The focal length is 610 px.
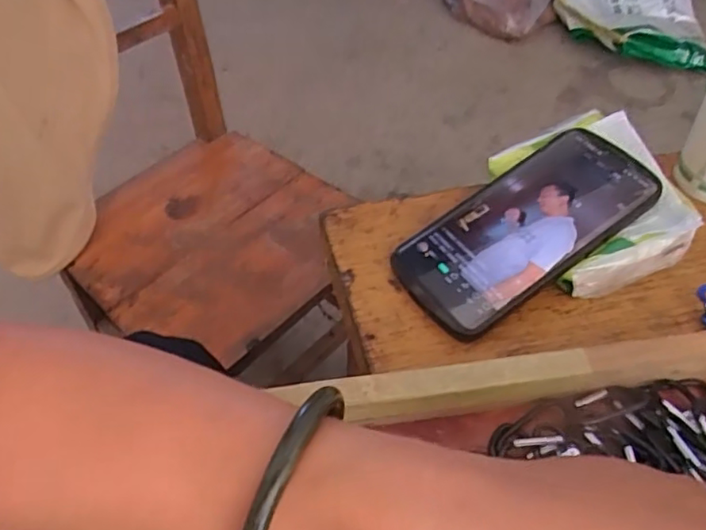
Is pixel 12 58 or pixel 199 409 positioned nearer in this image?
pixel 199 409

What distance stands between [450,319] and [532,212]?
0.091 m

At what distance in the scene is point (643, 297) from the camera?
0.383 metres

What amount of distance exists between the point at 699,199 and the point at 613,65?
1220 millimetres

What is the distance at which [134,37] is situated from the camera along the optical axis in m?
0.658

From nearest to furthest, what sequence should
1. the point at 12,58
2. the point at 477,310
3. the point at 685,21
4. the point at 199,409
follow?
1. the point at 199,409
2. the point at 477,310
3. the point at 12,58
4. the point at 685,21

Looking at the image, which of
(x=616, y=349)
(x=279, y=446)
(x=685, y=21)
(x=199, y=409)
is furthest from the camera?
(x=685, y=21)

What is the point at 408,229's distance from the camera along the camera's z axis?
41.2 centimetres

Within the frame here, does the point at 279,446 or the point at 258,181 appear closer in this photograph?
the point at 279,446

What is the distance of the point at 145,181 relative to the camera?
73.7cm

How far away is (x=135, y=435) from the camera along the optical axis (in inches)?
8.12

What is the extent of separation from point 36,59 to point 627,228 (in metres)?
0.520

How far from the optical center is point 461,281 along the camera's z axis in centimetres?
36.7

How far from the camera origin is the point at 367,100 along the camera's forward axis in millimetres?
1245

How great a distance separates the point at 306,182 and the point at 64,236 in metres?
0.271

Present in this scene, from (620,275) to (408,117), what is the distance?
2.866 feet

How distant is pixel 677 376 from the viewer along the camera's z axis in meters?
0.318

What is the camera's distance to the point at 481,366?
0.980 feet

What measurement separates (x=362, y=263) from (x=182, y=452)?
20.9 cm

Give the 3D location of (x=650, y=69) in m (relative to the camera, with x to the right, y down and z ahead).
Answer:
(0.723, -0.476, 1.476)

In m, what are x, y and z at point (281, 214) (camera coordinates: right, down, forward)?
(-0.082, -0.058, 0.694)

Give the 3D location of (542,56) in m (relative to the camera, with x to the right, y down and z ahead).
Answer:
(0.482, -0.528, 1.539)

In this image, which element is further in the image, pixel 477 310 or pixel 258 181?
pixel 258 181
